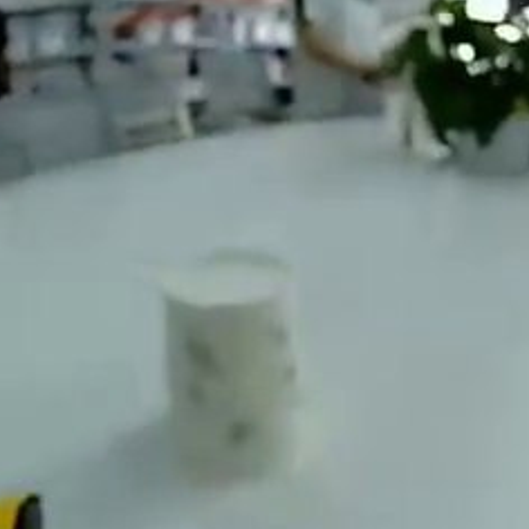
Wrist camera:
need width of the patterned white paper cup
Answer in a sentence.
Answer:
To grasp the patterned white paper cup, the gripper must open about 51 mm.
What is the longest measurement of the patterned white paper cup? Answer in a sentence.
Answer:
End to end, the patterned white paper cup spans about 95 mm.
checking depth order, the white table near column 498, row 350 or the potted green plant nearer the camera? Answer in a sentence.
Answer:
Comparing the white table and the potted green plant, the smaller distance from the camera belongs to the white table.
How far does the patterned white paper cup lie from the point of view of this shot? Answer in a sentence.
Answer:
The patterned white paper cup has a depth from the camera of 177 mm.
